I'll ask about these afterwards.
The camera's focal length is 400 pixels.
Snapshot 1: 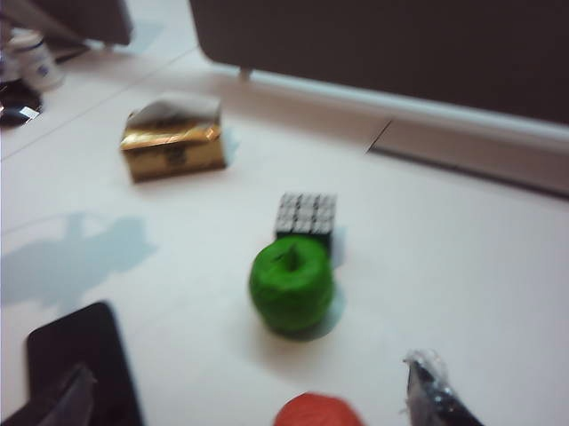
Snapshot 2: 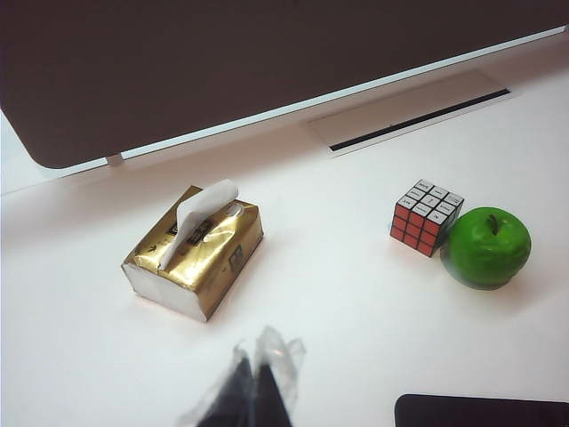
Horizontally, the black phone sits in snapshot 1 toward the left.
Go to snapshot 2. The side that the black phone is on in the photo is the right.
